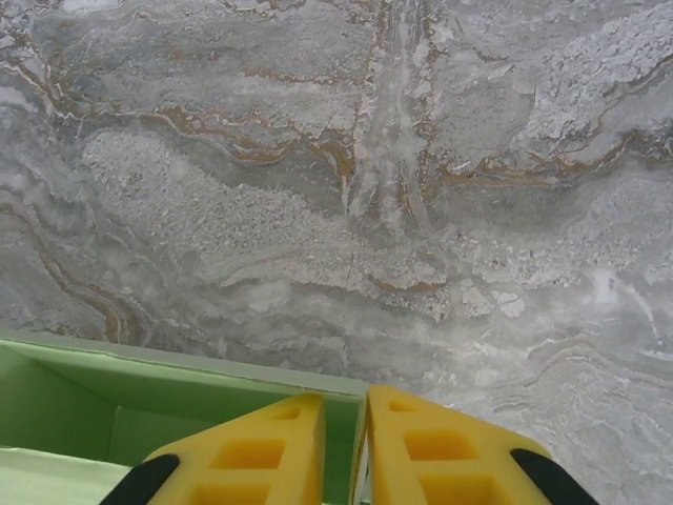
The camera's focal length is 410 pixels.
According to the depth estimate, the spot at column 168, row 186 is 24 cm from the camera.
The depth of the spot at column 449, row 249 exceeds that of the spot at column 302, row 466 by 15 cm.
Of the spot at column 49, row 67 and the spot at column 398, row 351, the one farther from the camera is the spot at column 49, row 67.
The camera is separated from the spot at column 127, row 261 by 24 cm.
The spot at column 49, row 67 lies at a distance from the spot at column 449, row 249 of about 27 cm.
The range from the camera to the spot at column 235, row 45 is 25 cm.
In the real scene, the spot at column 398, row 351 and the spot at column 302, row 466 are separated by 15 cm, point to point.
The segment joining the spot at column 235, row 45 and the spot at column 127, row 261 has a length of 14 cm.
